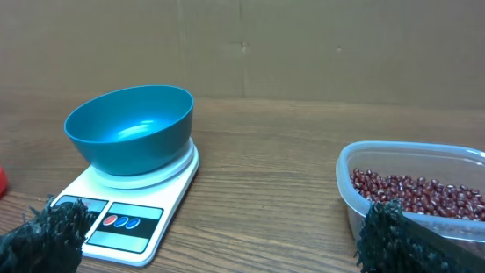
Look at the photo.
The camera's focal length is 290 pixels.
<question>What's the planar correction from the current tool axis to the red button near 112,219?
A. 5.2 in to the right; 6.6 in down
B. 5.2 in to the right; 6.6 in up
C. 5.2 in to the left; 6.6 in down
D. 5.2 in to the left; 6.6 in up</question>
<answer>C</answer>
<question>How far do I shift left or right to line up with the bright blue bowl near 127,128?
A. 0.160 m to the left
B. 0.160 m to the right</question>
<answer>A</answer>
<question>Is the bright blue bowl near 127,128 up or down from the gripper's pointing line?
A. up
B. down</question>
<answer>B</answer>
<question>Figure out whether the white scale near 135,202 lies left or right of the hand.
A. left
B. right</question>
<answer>A</answer>
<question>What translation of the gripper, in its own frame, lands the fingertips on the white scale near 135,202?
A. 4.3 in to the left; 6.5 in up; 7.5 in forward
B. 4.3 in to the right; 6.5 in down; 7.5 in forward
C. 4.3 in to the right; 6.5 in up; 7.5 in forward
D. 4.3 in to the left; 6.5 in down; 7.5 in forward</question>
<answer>D</answer>
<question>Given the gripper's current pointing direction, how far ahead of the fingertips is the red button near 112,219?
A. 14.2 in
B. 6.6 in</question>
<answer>B</answer>
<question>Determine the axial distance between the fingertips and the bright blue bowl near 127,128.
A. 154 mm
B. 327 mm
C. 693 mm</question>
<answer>B</answer>
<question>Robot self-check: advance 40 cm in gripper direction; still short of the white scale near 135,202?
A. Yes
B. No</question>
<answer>B</answer>
